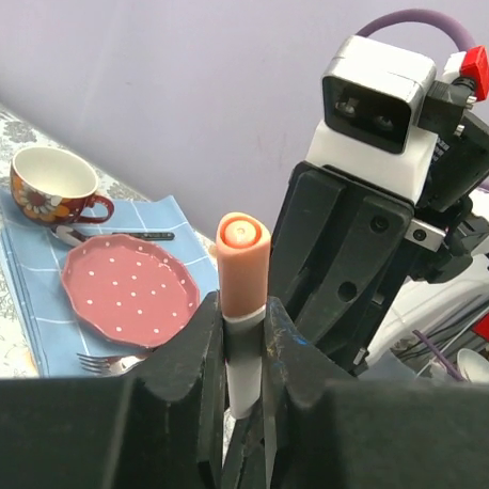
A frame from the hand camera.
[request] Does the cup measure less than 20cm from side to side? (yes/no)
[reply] yes
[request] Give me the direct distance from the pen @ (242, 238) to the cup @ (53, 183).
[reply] 58.5cm
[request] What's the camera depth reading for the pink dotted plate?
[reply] 58.7cm
